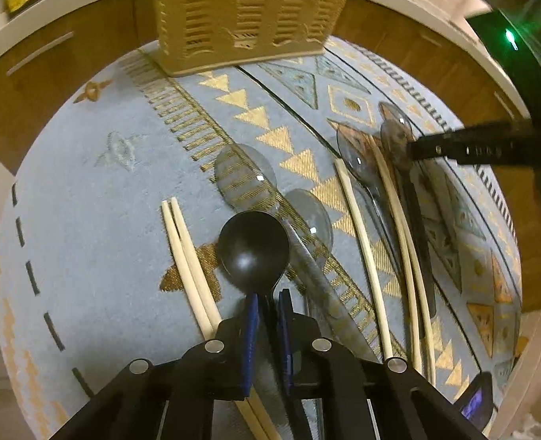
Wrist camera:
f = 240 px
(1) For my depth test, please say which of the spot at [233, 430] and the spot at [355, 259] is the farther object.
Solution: spot at [355, 259]
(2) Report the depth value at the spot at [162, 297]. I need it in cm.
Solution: 12.0
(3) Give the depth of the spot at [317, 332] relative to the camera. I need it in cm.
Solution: 8.6
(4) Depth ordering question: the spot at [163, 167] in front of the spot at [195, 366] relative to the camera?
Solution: no
